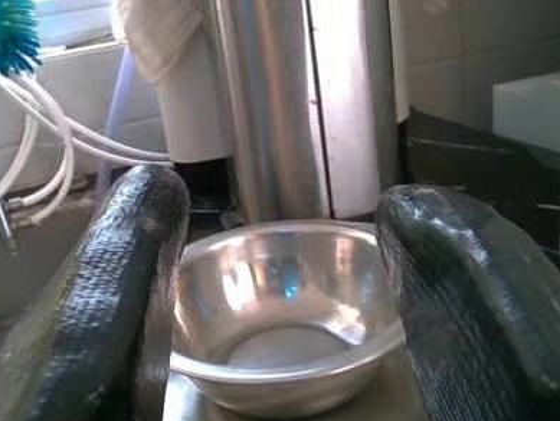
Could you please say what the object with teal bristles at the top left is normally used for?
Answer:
Scrubbing or cleaning things.
Please report the distance between the lens and pixel (81, 43).
Answer:
57.7 centimeters
Give me the range from the camera to the small steel bowl at pixel (282, 310).
Answer:
28.2 centimeters
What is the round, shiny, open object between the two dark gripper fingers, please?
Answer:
It is a metal bowl.
In this picture, how far from the camera is pixel (498, 404)?
Answer:
6.5 centimeters
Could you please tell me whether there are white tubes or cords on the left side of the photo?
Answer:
Yes, there are white tubes or cords on the left side.
Ranking pixel (105, 175) and pixel (197, 38) by distance from the camera, which comes out farther?
Answer:
pixel (105, 175)
